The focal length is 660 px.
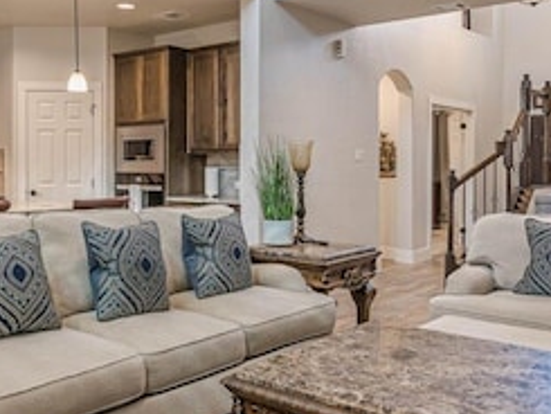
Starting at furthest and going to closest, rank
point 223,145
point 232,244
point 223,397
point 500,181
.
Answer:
point 500,181, point 223,145, point 232,244, point 223,397

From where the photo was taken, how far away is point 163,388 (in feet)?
8.37

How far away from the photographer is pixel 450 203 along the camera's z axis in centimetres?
586

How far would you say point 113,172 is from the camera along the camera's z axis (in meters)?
7.01

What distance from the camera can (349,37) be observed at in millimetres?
6423

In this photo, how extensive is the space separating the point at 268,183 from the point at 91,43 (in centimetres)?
371

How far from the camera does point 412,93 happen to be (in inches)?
313

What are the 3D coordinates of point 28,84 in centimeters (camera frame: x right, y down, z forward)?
(-263, -130, 659)

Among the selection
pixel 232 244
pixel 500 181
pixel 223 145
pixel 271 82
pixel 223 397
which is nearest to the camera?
pixel 223 397

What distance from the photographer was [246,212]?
5541 mm

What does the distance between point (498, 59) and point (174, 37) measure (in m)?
5.55

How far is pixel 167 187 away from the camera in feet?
22.2

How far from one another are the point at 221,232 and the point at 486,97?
25.2ft

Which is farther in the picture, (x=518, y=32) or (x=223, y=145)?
(x=518, y=32)

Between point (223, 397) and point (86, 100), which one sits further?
point (86, 100)

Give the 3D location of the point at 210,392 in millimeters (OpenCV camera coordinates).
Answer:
(-283, 756, 2735)

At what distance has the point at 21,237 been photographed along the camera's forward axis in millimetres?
2588

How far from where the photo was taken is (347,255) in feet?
12.6

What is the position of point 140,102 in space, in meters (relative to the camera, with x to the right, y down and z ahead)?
(-1.45, -1.11, 6.75)

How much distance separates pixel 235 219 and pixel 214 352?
1004 mm

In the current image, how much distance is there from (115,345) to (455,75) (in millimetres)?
7552

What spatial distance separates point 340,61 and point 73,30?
2863mm
